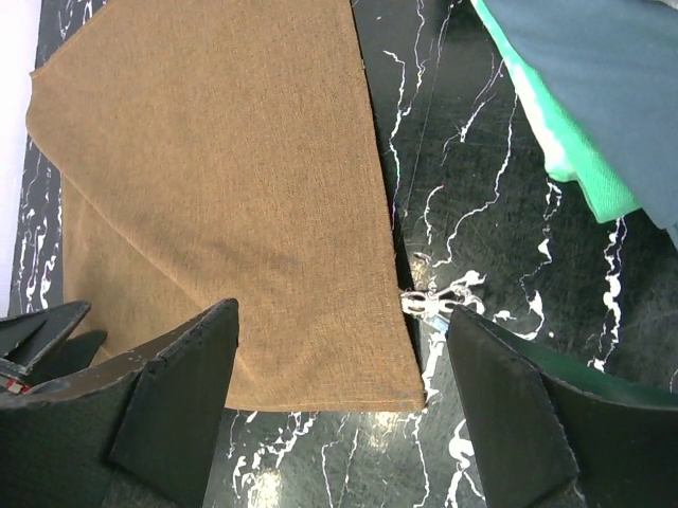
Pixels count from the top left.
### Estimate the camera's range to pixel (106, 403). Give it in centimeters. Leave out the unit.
6.9

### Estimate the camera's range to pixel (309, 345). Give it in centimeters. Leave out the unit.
32.9

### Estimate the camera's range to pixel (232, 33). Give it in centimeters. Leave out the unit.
37.4

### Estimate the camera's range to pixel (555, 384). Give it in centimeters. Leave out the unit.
7.7

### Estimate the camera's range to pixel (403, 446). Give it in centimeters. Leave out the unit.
29.0

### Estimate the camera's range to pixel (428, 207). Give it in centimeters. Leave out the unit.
28.2

